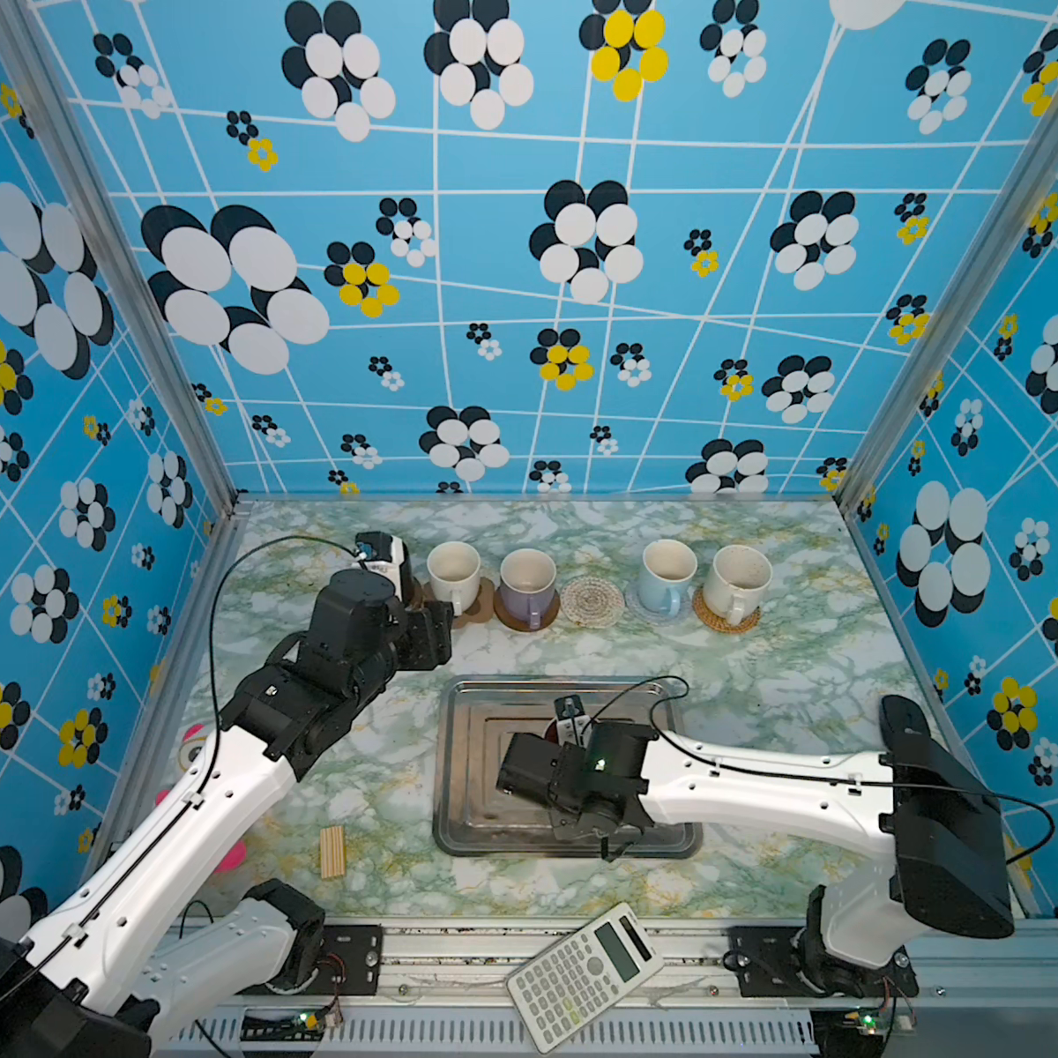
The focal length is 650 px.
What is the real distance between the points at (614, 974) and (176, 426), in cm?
103.1
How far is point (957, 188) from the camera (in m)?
0.843
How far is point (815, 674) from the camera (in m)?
0.994
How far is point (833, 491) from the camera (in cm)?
126.3
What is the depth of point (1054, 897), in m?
0.805
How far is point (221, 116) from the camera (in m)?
0.787
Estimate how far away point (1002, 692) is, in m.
0.894
